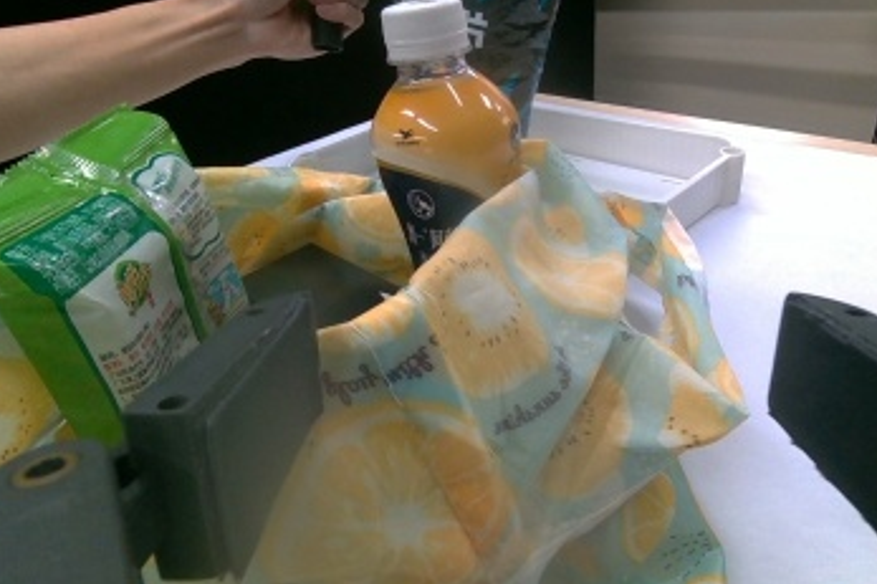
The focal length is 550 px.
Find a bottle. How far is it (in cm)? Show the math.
Pixel: (446, 122)
Edge pixels: (372, 147), (504, 96)
Apparent size = sqrt((504 - 372)^2 + (147 - 96)^2) = 142 px
Actual size ≈ 5.4 cm
Depth = focal length * actual size / apparent size = 550 * 5.4 / 142 = 20.9 cm
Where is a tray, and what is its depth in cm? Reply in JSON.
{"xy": [643, 160], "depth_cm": 44.2}
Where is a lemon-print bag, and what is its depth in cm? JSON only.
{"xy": [486, 474], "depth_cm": 12.7}
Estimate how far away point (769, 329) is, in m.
0.274
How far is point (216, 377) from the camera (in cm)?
6.6
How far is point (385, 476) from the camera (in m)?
0.123
